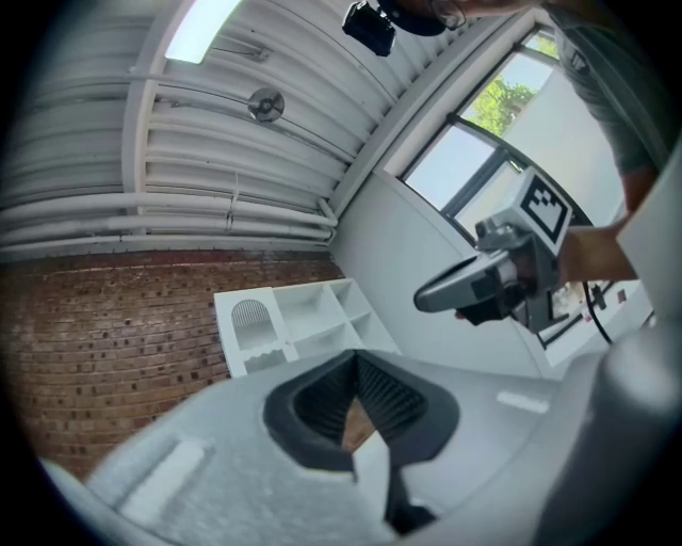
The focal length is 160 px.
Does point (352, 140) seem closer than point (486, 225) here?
No

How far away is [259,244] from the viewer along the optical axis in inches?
53.34

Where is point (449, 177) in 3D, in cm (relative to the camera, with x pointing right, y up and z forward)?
(96.6, 87.4, 121.3)

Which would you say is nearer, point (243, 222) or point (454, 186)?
point (243, 222)

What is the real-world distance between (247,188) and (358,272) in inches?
52.73

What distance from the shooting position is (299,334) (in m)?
1.02

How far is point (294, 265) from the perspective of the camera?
1516mm

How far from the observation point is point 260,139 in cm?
93.1

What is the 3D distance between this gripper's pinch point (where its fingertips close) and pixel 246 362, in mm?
694

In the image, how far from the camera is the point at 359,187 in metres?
1.63

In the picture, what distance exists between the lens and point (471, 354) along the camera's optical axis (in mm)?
934

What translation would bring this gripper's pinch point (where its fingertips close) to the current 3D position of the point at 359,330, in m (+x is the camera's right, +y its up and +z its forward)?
(0.113, -0.435, 1.178)

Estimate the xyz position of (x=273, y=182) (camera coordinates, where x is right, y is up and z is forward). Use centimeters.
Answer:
(-65.9, 81.6, 129.5)

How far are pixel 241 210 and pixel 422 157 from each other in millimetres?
1723

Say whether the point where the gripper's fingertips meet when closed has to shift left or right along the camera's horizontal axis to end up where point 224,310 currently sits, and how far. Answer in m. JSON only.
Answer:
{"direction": "left", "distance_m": 0.566}

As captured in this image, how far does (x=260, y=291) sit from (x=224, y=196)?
0.99 meters

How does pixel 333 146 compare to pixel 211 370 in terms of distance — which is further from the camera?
pixel 333 146

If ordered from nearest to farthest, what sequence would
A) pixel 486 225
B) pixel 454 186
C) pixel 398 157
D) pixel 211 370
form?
pixel 486 225
pixel 211 370
pixel 454 186
pixel 398 157

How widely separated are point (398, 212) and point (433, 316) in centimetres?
92.9

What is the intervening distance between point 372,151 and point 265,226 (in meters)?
1.21

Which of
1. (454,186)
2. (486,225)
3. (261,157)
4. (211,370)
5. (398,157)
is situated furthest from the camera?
(398,157)

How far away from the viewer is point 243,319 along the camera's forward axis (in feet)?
2.21

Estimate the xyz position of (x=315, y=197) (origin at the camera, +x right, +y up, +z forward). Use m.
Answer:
(-0.325, 0.823, 1.682)

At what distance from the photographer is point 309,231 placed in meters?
1.49

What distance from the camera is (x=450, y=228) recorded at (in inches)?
41.65

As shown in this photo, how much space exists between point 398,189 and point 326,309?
1.21 metres

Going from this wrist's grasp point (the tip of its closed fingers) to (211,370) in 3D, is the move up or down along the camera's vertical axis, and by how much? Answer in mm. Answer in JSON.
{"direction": "down", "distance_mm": 483}
